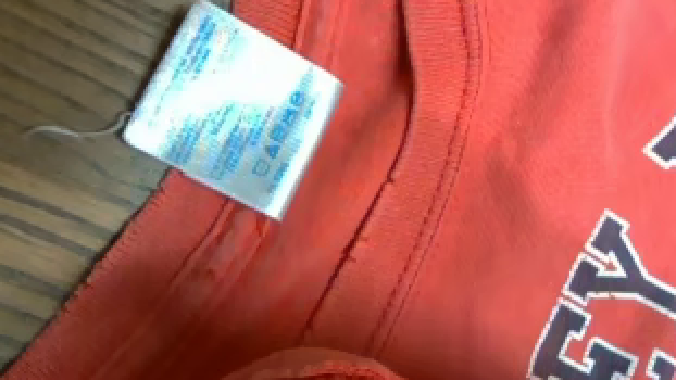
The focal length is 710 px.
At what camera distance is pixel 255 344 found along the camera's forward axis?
15.3 cm

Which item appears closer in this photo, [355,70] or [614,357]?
[355,70]

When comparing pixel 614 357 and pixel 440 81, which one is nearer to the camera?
pixel 440 81

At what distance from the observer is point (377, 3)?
0.518ft

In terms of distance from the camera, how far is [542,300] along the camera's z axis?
177mm

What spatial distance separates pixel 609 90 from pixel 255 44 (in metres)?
0.090

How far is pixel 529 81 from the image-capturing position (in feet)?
0.556

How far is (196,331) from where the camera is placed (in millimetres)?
149

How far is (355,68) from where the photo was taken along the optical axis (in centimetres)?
15.8

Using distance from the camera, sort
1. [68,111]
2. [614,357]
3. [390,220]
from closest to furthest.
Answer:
1. [68,111]
2. [390,220]
3. [614,357]

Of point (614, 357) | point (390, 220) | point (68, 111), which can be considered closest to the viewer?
point (68, 111)

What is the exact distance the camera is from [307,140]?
152 mm

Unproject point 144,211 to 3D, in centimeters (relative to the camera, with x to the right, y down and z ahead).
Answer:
(-4.0, 0.5, 14.6)

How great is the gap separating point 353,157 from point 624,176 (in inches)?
2.89

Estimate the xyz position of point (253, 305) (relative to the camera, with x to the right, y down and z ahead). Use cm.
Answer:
(-1.8, 2.5, 15.3)

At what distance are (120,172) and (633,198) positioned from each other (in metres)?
0.126

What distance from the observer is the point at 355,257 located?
160 mm

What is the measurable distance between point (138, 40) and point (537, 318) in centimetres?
11.5

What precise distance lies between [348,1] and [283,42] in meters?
0.018

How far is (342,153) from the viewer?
0.158 meters

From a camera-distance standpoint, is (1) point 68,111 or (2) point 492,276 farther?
(2) point 492,276

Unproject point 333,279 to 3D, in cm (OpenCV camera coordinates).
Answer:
(-0.1, 2.0, 15.9)
